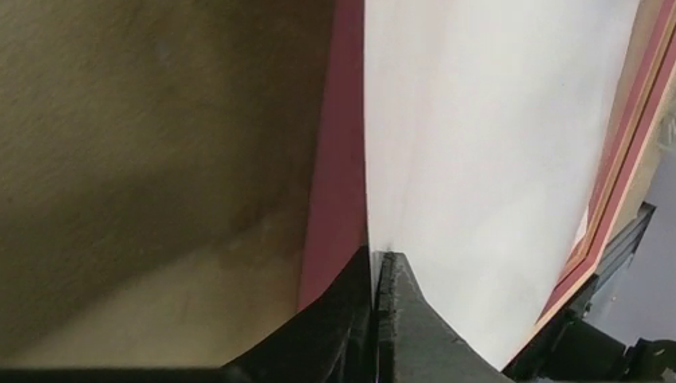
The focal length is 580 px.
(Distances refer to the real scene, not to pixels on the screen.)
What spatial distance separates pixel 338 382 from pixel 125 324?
0.281 feet

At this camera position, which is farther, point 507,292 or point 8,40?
point 507,292

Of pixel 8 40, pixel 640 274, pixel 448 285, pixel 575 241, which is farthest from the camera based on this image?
pixel 640 274

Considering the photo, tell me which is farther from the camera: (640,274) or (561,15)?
(640,274)

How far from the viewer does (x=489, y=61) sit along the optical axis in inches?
8.35

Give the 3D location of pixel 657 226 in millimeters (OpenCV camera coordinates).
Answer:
(420, 47, 711)

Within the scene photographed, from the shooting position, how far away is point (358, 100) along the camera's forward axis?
0.546 ft

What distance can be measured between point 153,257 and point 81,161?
3.2 cm

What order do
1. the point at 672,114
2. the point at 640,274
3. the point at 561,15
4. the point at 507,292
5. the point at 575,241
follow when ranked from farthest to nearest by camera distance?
the point at 640,274
the point at 672,114
the point at 575,241
the point at 507,292
the point at 561,15

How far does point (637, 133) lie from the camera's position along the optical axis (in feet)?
1.32

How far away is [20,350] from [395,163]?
0.12 metres

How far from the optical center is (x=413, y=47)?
17.4cm

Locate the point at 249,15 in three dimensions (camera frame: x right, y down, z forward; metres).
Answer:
(-0.019, -0.039, 0.128)

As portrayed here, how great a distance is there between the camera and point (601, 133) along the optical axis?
0.36 metres

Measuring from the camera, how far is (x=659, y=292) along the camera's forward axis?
73.1cm

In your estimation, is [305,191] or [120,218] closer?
[120,218]

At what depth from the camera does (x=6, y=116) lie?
102 millimetres

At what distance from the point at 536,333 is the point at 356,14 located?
40.0 cm

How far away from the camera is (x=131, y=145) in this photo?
0.400 ft

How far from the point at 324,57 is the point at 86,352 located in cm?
8.9

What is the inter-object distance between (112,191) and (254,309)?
6.8 cm

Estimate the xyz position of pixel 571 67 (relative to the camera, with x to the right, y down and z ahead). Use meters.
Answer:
(0.118, -0.062, 0.276)

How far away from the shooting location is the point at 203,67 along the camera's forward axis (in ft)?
0.41
